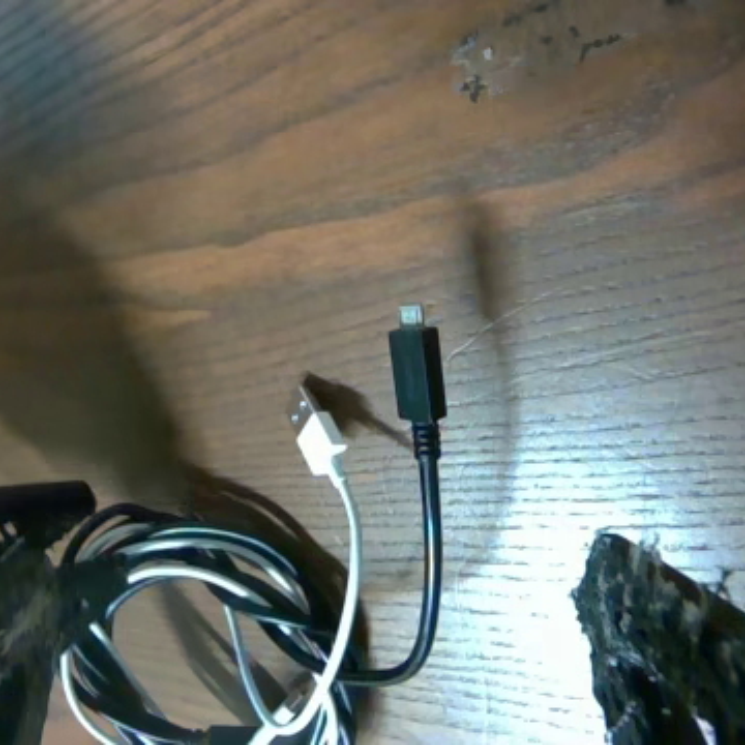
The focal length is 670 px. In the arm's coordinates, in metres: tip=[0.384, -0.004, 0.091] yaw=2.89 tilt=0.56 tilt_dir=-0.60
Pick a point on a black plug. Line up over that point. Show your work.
Black plug: at (414, 373)
Where the gripper would land: (497, 423)
Offset right in the picture ≈ -0.010 m
Offset up in the picture ≈ 0.021 m
Picture right, in the arm's axes = (cos(yaw), sin(yaw)) = (cos(2.89), sin(2.89)) = (-0.969, 0.249)
Picture up, in the arm's axes = (-sin(yaw), cos(yaw)) = (-0.249, -0.969)
Move = offset right × picture right + offset up × picture up = -0.010 × (-0.969, 0.249) + 0.021 × (-0.249, -0.969) = (0.004, -0.023) m
New position = tip + move = (0.384, -0.004) + (0.004, -0.023) = (0.388, -0.027) m
Length of the move = √(0.004² + (-0.023)²) = 0.023 m
Lined up before moving (within 0.02 m)? 0.023 ≥ 0.02, so no
